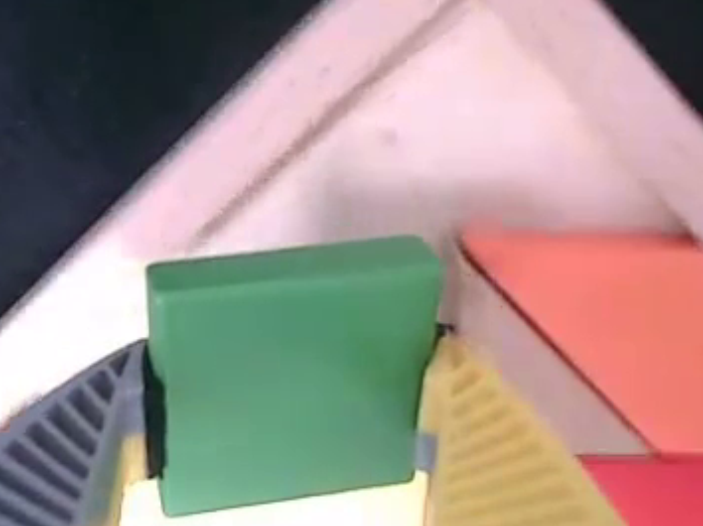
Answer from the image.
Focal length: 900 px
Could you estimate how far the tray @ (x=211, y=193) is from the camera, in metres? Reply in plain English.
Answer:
It's roughly 0.131 m from the lens.
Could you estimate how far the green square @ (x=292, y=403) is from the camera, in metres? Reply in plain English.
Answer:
It's roughly 0.121 m from the lens.
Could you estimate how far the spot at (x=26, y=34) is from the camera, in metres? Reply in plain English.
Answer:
It's roughly 0.124 m from the lens.
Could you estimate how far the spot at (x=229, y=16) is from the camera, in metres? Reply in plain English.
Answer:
It's roughly 0.125 m from the lens.
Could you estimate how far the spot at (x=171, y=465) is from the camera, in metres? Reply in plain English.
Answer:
It's roughly 0.121 m from the lens.
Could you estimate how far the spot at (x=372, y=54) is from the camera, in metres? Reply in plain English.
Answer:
It's roughly 0.125 m from the lens.
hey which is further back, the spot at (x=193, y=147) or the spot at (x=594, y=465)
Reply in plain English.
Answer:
The spot at (x=594, y=465) lies farther out.
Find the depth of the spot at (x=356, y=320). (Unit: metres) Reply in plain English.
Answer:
Depth: 0.117 m.
